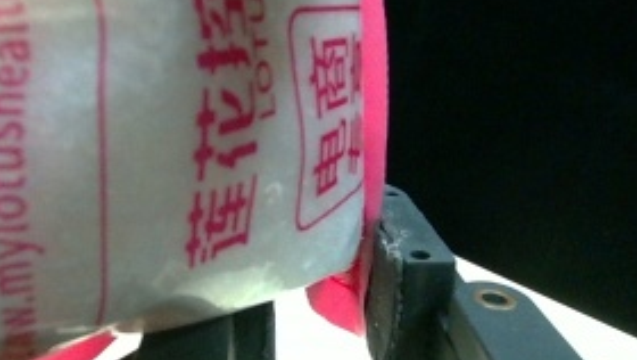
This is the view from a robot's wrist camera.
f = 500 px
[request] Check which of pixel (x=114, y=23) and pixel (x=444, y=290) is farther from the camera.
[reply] pixel (x=444, y=290)
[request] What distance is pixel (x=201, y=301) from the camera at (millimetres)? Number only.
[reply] 63
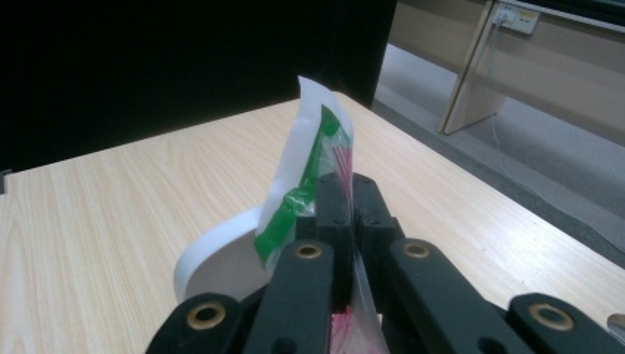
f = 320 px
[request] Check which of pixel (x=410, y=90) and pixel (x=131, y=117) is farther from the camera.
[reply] pixel (x=410, y=90)
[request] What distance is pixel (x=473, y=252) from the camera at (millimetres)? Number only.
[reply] 364
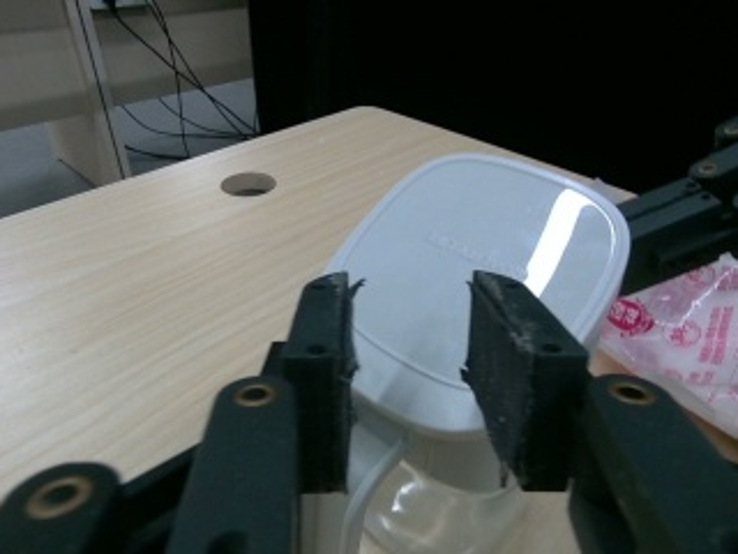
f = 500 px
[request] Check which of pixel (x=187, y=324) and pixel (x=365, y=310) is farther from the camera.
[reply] pixel (x=187, y=324)
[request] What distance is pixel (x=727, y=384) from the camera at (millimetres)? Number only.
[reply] 235
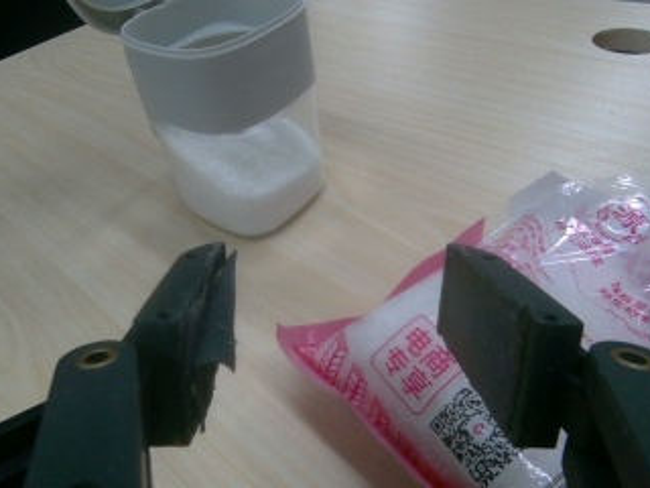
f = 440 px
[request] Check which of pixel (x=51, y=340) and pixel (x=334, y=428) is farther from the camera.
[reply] pixel (x=51, y=340)
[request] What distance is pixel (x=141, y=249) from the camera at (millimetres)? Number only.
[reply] 245
